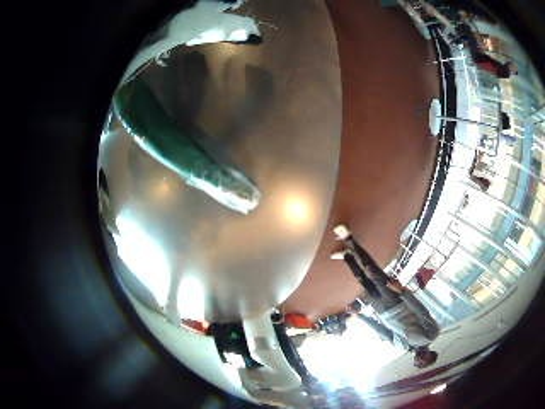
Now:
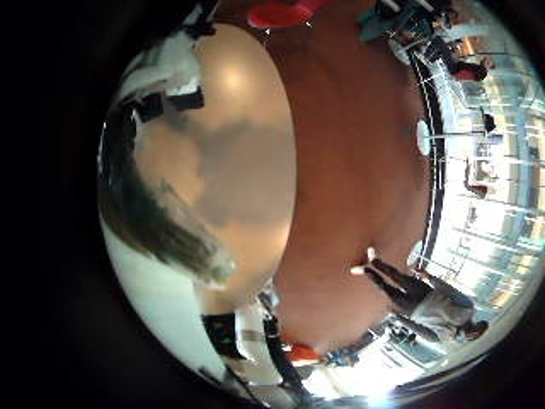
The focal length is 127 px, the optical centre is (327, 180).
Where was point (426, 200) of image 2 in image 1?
[428, 180]
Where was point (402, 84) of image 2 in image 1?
[420, 58]
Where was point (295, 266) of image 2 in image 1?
hidden
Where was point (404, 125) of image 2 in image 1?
[418, 100]
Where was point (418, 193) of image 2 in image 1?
[421, 172]
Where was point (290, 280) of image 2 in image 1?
hidden
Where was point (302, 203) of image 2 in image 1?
hidden
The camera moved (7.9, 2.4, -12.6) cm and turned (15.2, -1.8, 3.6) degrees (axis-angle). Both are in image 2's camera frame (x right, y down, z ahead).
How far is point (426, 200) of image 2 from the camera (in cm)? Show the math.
Same point in image 1: (428, 180)
Lens distortion: too large to triangulate
Depth ≈ 205.5 cm
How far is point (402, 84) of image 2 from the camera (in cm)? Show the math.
Same point in image 1: (420, 58)
Lens distortion: too large to triangulate
Depth ≈ 154.5 cm
